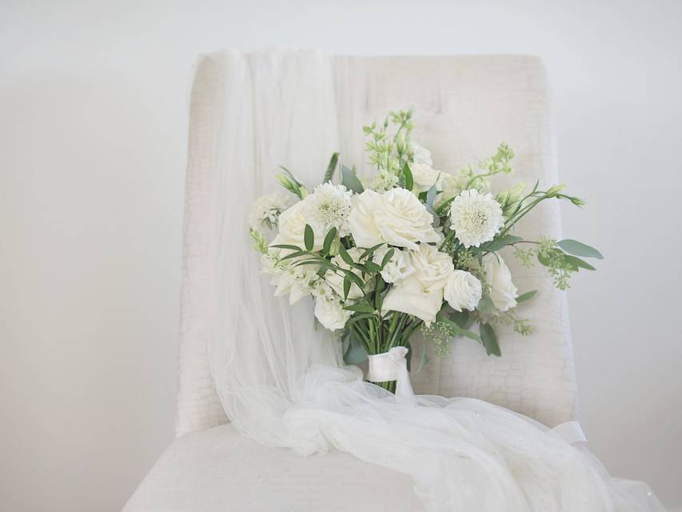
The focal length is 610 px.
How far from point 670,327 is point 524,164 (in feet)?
2.75

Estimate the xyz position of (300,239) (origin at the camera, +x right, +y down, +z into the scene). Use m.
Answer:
(-0.06, -0.02, 0.88)

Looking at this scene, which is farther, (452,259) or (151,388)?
(151,388)

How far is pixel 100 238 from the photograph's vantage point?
138 centimetres

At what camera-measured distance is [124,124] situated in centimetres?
139

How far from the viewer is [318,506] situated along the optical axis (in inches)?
25.4

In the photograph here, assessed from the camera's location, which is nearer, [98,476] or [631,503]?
[631,503]

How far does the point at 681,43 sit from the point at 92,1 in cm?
149

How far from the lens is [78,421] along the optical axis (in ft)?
4.50

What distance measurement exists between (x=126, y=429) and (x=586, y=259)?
1.18 meters

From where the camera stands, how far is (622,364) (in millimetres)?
1608

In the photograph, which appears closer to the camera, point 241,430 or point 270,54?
point 241,430

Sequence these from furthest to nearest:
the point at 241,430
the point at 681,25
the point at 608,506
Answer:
1. the point at 681,25
2. the point at 241,430
3. the point at 608,506

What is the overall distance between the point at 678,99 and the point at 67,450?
5.78 ft

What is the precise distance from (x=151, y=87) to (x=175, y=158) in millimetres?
170

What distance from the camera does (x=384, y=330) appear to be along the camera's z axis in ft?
3.12

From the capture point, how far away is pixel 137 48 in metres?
1.39

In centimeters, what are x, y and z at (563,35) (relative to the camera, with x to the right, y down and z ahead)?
(58, -57, 159)

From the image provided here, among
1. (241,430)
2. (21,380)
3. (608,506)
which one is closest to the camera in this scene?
(608,506)

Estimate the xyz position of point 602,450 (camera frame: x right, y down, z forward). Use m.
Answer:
(0.69, 0.51, 1.60)

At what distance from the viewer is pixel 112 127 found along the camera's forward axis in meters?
1.39

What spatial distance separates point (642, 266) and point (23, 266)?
1525 mm

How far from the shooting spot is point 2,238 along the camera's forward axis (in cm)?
133
